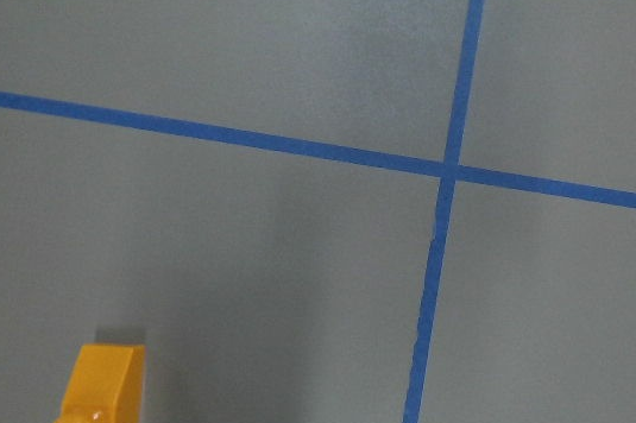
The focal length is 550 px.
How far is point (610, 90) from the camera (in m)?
0.36
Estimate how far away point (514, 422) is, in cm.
35.1
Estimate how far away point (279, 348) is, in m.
0.35
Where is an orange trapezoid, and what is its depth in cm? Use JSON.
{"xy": [98, 404], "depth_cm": 30.9}
